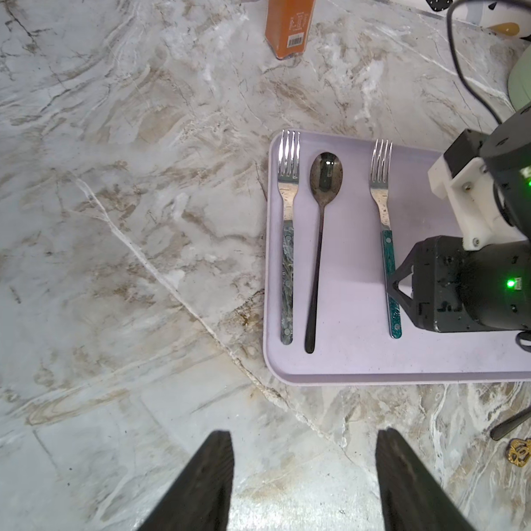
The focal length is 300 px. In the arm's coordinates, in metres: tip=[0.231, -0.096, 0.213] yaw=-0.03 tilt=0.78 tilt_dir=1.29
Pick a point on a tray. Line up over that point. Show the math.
Tray: pixel (347, 363)
Spot straight below the gripper: (260, 389)
Error right in the image ≈ 0.085 m
Error up in the image ≈ 0.021 m
Image right, in the arm's axes = (cos(yaw), sin(yaw)) = (cos(-0.03), sin(-0.03)) = (1.000, -0.030)
Image up, in the arm's axes = (-sin(yaw), cos(yaw)) = (0.030, 1.000)
Move = error right × image right + error up × image up = 0.085 × (1.000, -0.030) + 0.021 × (0.030, 1.000) = (0.086, 0.018) m
Target = tip + move = (0.231, -0.096) + (0.086, 0.018) = (0.317, -0.078) m
Distance to move = √(0.086² + 0.018²) = 0.088 m
Lined up already (within 0.02 m)? 0.088 ≥ 0.02, so no
